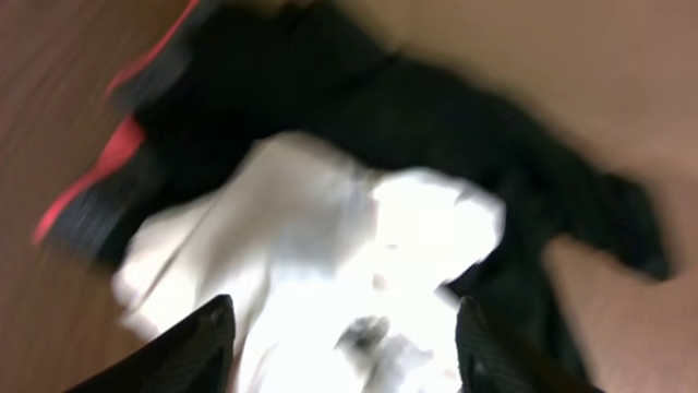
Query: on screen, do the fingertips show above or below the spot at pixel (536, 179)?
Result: Below
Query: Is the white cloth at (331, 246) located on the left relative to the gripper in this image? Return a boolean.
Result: True
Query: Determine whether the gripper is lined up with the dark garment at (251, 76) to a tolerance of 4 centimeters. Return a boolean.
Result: False
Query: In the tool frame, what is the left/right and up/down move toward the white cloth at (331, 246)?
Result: Left: 12 millimeters, down: 72 millimeters
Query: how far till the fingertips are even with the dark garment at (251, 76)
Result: About 252 millimeters
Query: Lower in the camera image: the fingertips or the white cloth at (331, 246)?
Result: The fingertips
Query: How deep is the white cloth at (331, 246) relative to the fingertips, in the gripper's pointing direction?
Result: About 151 millimeters
